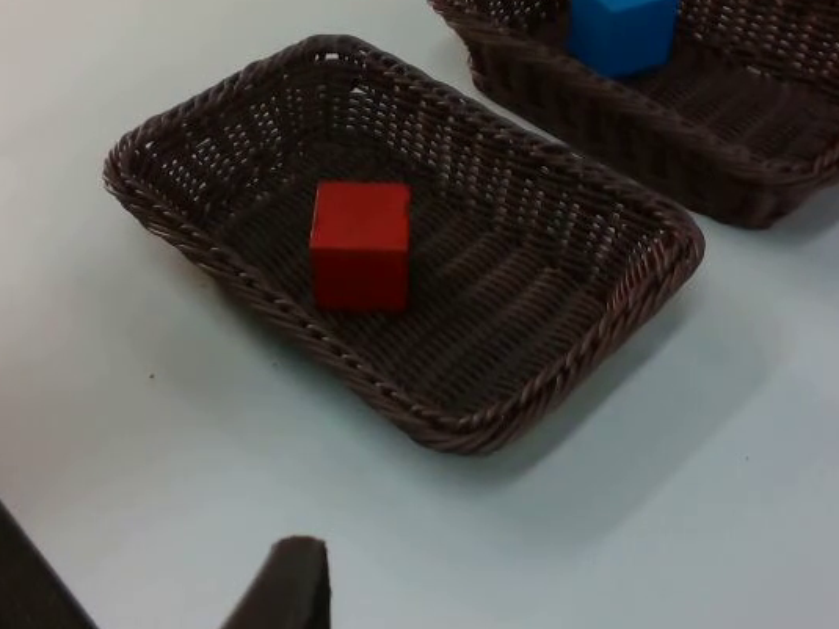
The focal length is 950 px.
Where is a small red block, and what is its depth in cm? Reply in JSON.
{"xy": [359, 243], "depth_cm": 47.9}
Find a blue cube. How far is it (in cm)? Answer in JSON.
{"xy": [624, 10], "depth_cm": 60.0}
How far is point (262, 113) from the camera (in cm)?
58.8
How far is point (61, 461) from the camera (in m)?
0.47
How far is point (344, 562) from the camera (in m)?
0.43
